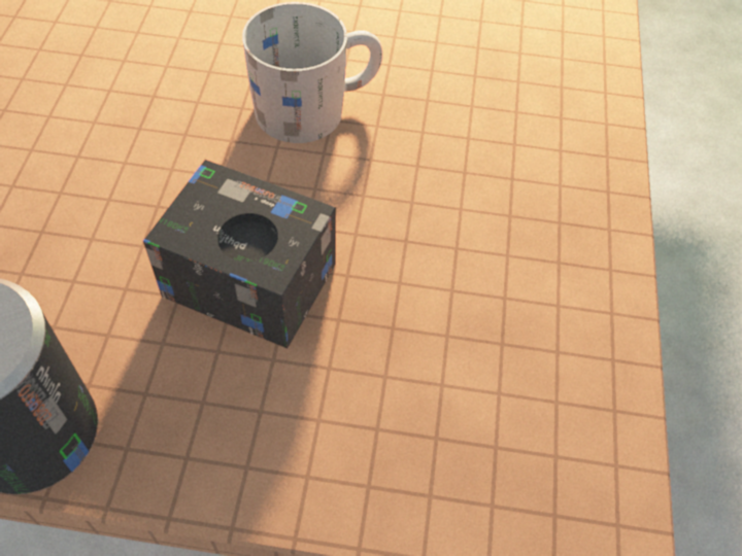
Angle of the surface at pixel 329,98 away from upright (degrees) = 2
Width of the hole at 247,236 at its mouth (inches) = 1.4
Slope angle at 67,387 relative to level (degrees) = 90
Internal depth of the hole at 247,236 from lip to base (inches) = 0.3
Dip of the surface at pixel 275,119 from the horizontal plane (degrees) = 87
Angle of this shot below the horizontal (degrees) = 56
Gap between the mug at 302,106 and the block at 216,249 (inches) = 3.2
